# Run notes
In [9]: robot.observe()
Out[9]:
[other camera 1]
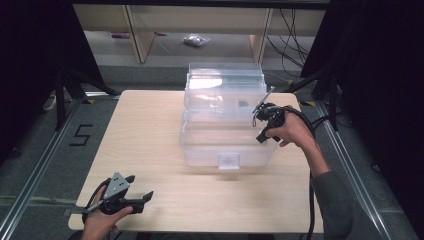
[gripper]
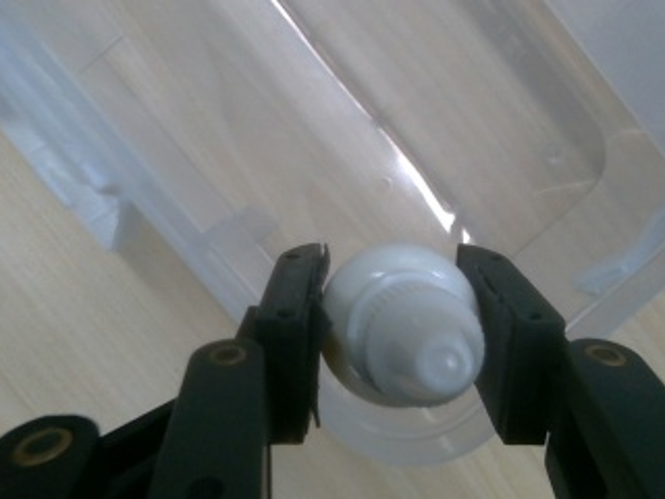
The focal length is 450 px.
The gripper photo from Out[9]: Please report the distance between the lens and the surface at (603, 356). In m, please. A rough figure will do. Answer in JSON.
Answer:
{"estimate_m": 0.07}
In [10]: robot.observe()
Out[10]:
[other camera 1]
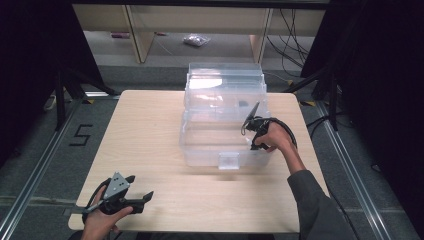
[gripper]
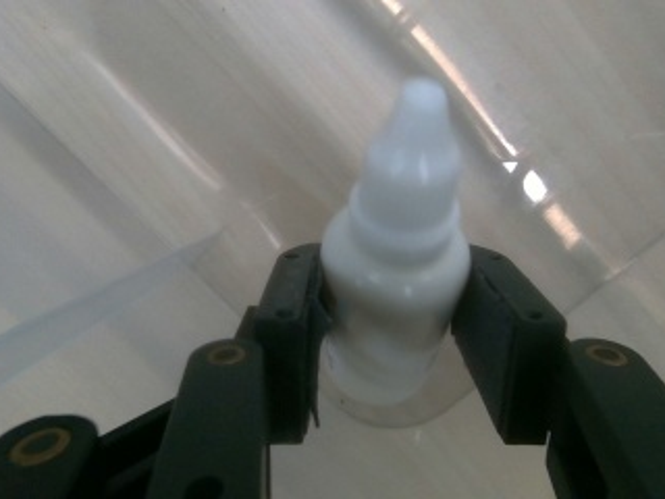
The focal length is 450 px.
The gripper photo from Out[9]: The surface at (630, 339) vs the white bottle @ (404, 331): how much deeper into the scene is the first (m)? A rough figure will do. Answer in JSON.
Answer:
{"estimate_m": 0.16}
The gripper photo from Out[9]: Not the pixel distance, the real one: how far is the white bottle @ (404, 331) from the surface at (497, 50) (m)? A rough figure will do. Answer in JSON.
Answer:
{"estimate_m": 0.21}
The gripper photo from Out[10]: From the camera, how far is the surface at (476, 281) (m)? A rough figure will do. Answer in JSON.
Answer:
{"estimate_m": 0.09}
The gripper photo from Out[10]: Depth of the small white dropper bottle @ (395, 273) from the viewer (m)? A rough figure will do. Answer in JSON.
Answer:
{"estimate_m": 0.09}
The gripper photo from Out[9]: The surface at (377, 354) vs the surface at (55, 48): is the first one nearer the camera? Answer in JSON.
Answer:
{"estimate": true}
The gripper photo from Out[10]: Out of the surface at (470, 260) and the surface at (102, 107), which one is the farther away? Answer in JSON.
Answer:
{"estimate": "surface at (102, 107)"}
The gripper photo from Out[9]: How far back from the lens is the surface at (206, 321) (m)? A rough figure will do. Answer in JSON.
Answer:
{"estimate_m": 0.23}
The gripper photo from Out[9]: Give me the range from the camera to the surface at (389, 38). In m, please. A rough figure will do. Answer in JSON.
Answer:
{"estimate_m": 0.23}
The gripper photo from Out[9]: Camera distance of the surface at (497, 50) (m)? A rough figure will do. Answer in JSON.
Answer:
{"estimate_m": 0.23}
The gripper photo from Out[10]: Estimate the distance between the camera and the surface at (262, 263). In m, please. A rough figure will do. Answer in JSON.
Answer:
{"estimate_m": 0.14}
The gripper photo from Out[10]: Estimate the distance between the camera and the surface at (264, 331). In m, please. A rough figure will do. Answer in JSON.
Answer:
{"estimate_m": 0.07}
